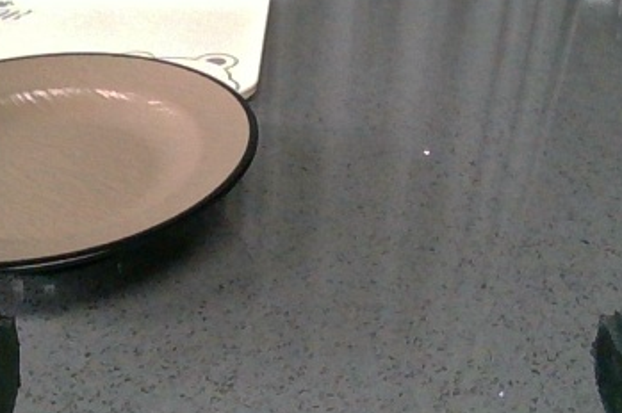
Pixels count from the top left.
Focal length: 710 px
the plate near x=32, y=161 lateral offset from jaws:
left by 121 millimeters
fingertip plane to the plate near x=32, y=161:
271 millimeters
